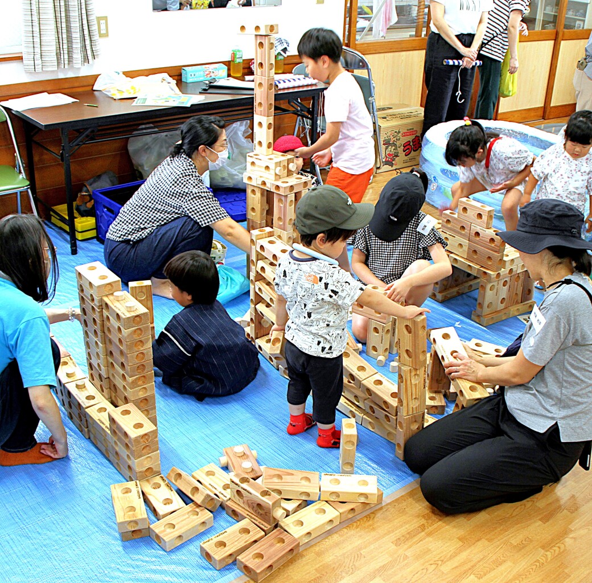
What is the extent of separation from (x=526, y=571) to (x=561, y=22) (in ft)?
23.7

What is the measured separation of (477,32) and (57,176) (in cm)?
338

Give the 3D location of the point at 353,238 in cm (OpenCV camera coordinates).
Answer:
(32, -30, 384)

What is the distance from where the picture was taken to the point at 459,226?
12.1ft

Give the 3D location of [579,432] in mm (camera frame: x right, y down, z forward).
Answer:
(916, 458, 2209)

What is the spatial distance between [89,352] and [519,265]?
2248 millimetres

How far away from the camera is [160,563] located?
2098mm

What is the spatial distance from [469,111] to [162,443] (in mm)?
5559

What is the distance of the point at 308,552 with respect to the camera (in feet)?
7.09

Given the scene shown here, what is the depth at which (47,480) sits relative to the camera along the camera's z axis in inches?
94.7

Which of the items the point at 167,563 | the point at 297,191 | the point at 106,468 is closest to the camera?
the point at 167,563

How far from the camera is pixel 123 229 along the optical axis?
3646mm

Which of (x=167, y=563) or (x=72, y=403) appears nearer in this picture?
(x=167, y=563)

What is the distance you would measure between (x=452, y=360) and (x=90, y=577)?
4.77 ft

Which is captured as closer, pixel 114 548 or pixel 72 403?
pixel 114 548

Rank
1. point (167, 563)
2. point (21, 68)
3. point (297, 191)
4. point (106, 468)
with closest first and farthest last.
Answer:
1. point (167, 563)
2. point (106, 468)
3. point (297, 191)
4. point (21, 68)

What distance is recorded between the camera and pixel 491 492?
229 centimetres

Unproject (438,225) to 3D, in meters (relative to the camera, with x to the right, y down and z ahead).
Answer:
(0.83, -0.38, 3.95)

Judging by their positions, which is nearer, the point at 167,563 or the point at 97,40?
the point at 167,563

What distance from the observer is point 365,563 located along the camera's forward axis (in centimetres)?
213

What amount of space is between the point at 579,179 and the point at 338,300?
213 cm

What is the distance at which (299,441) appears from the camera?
264 cm

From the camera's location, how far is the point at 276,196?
3180 millimetres
